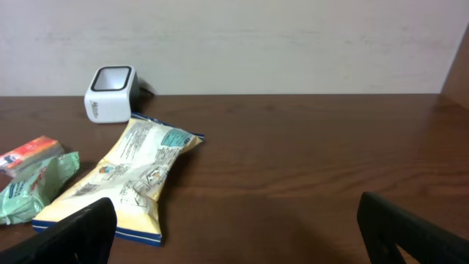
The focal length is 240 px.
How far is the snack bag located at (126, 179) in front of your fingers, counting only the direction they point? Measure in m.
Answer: roughly 0.164 m
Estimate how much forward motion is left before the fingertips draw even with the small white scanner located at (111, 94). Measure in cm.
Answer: roughly 37.4 cm
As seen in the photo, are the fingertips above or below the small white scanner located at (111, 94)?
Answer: below
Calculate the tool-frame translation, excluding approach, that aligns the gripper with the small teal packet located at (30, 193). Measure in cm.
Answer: 23.6 cm to the left, 10.8 cm down
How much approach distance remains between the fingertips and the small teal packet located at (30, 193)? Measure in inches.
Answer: roughly 5.7 in
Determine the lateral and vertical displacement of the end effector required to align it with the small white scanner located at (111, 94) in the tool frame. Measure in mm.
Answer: 237 mm to the left, 56 mm down
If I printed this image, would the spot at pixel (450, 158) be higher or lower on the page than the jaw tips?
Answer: higher
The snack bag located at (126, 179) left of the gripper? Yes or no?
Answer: yes
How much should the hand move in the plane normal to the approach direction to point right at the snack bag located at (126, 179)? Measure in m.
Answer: 0.129 m to the left, 0.101 m down
